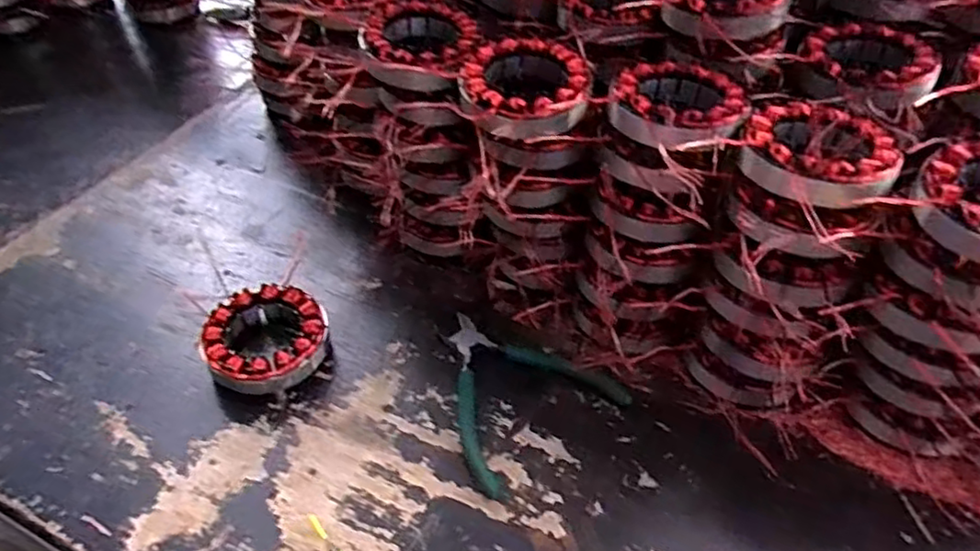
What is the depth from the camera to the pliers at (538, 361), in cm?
47.1
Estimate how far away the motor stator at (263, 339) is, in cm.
47.8
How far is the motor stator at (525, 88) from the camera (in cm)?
43.5
